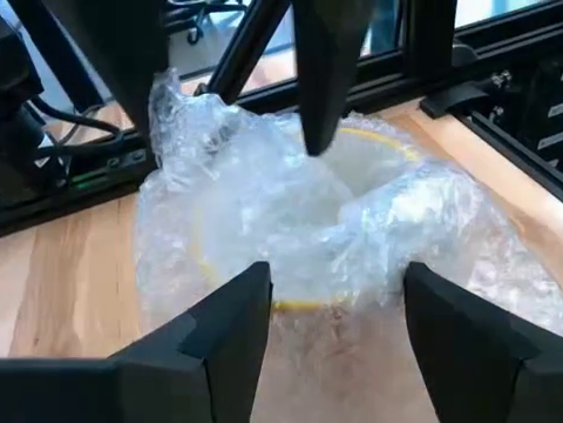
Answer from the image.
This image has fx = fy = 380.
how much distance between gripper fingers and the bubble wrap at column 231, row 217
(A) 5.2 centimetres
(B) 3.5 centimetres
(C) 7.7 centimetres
A

